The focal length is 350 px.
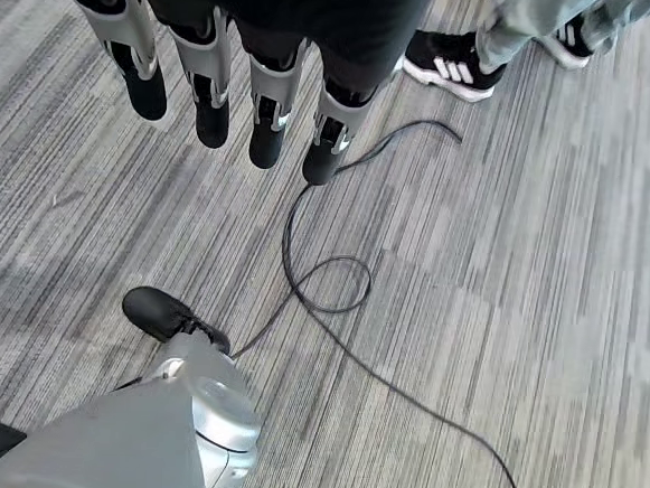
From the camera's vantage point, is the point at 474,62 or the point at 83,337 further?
the point at 474,62

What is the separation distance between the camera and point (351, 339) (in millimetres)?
674

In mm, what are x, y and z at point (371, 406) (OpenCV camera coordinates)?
(86, 306, 663)

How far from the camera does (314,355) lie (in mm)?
648

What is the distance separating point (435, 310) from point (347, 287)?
19.8 cm

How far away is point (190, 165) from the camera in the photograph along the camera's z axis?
25.90 inches

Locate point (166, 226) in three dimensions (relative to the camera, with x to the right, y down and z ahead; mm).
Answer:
(-288, -31, 617)

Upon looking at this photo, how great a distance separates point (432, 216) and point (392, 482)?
528 mm

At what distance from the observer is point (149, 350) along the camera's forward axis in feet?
1.832

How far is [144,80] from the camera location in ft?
0.424

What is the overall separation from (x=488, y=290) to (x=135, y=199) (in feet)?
2.432

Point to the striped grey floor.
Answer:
[536,302]

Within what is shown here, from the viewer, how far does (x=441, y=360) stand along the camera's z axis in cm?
72.6

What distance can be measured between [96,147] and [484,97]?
871 mm

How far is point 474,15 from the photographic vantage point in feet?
3.048

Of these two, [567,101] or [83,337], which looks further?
[567,101]

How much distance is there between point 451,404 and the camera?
0.714 metres

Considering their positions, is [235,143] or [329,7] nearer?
[329,7]
